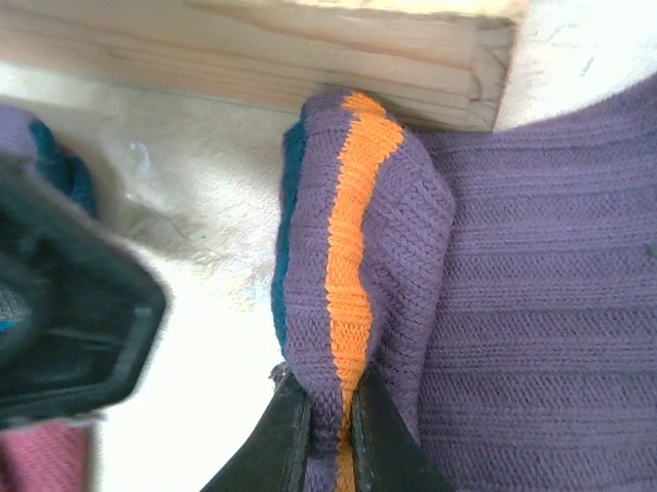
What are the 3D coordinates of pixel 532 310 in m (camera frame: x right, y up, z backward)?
(0.047, -0.015, -0.092)

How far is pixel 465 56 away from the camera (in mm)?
75

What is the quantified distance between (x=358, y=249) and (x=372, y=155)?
2.1 centimetres

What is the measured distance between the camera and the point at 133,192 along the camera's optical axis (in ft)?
0.46

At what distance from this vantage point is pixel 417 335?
91 mm

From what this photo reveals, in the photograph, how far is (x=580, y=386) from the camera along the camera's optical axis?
0.09 meters

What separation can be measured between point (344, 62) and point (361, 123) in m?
0.02

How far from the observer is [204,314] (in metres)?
0.12

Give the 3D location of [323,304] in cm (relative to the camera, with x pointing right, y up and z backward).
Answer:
(0.0, -1.2, -7.6)

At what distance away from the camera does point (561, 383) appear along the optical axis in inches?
3.44

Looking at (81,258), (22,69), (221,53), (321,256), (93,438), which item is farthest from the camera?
(22,69)

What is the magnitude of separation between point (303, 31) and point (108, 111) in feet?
0.34

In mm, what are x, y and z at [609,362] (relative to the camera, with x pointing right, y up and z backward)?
(61, -26, -86)

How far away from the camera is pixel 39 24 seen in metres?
0.12

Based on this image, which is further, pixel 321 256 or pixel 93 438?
pixel 93 438

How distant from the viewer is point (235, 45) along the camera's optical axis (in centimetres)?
9.7

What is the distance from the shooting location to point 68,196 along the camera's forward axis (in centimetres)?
12.5

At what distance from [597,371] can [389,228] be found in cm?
5.4

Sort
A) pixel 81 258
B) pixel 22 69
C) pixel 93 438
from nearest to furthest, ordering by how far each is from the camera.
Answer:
1. pixel 81 258
2. pixel 93 438
3. pixel 22 69

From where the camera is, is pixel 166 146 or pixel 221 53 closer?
pixel 221 53

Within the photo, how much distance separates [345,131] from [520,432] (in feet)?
0.25

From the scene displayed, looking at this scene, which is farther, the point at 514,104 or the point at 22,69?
the point at 22,69

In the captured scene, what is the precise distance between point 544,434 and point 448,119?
0.08m
